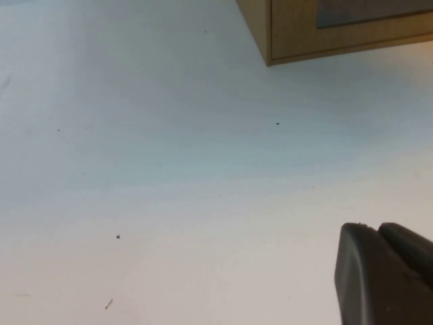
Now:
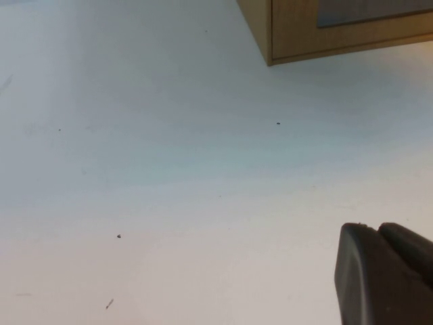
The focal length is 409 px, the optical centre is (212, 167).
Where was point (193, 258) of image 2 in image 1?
[192, 259]
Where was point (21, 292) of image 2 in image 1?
[20, 292]
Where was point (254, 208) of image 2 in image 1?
[254, 209]
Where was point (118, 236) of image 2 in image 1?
[117, 237]
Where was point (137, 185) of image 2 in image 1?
[136, 186]
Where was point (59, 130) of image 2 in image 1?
[59, 130]
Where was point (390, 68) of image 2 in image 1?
[389, 68]
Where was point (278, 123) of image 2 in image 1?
[277, 123]
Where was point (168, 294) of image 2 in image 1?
[167, 294]
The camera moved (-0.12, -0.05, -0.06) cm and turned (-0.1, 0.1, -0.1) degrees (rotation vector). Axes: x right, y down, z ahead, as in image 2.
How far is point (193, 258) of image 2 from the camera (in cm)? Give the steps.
Same point in image 1: (192, 259)
Lens distortion: small
Corrected for the turn = (192, 259) rotated by (0.1, -0.1, 0.1) degrees = (191, 258)
Disparity in x = 191 − 193 = -2 px, too small to triangulate
Estimated depth ≈ 25.9 cm
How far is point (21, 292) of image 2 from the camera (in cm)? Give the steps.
Same point in image 1: (20, 292)
Lens distortion: small
Corrected for the turn = (20, 292) rotated by (0.1, -0.1, 0.1) degrees = (19, 291)
Disparity in x = 19 − 21 = -2 px, too small to triangulate
Estimated depth ≈ 25.2 cm
